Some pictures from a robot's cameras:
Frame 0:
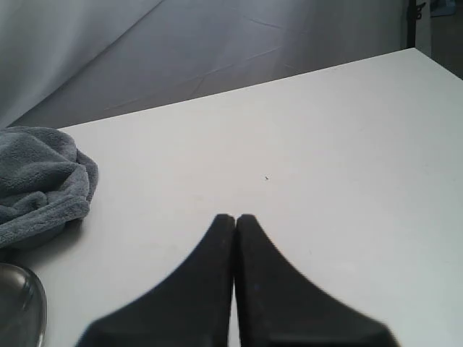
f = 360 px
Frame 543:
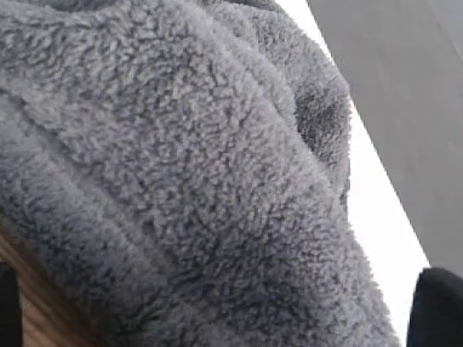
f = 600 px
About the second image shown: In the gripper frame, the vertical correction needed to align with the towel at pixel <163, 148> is 2.9 centimeters up.
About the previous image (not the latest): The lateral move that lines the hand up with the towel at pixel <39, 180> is 24.2 centimeters to the left.
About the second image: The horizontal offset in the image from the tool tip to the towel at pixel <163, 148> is 1.2 centimeters to the left.
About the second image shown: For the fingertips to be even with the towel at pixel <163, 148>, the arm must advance 3.5 centimeters.
